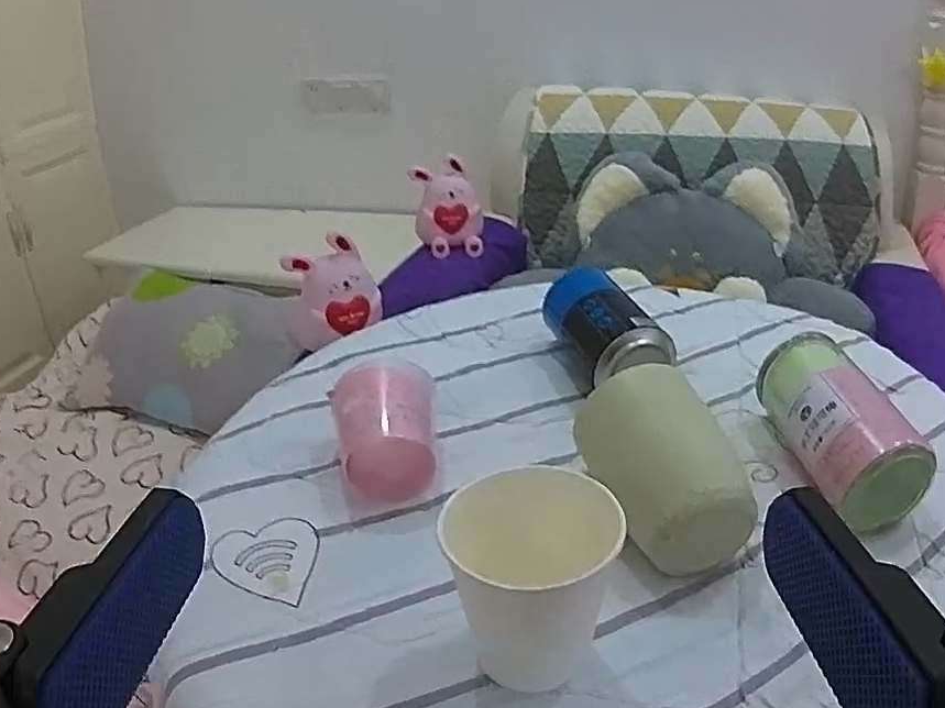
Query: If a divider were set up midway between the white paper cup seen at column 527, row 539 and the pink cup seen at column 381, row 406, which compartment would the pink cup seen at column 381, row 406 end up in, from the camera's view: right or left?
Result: left
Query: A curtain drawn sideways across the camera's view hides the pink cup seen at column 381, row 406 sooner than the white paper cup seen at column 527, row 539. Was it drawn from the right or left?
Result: left
